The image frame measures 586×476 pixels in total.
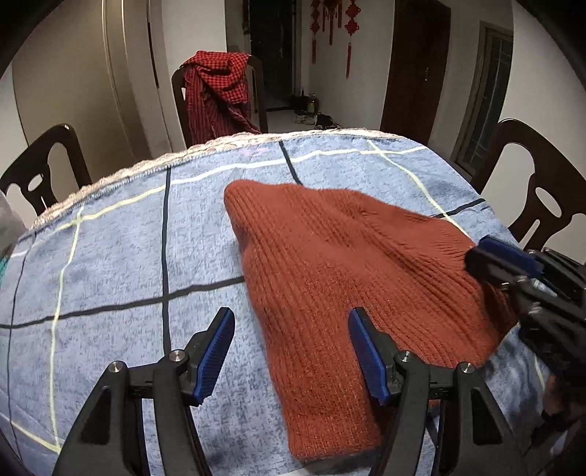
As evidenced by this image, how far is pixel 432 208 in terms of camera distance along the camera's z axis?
0.788 ft

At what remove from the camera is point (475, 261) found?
0.117 metres

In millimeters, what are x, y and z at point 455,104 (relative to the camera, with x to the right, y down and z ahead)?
(1875, -1663, 1600)

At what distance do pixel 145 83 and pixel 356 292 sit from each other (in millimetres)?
1111

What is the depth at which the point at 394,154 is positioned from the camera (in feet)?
1.039

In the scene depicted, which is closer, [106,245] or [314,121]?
[106,245]

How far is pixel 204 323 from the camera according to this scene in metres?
0.157

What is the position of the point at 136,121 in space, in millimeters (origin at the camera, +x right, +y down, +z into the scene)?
(-582, -494, 605)

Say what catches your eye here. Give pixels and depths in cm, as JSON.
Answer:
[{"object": "rust knit garment", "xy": [330, 264], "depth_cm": 13.9}, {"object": "blue checked cloth", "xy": [110, 256], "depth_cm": 19.5}]

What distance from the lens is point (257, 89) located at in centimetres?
79.4

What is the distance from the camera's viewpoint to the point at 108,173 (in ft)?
2.206

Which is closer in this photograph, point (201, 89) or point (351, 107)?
point (201, 89)

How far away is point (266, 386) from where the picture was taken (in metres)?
0.130

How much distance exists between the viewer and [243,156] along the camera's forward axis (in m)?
0.278

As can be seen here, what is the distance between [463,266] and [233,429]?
0.201 m

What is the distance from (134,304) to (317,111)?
3.102 metres

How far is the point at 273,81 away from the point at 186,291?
3.786m

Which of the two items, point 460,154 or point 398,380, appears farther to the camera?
point 460,154
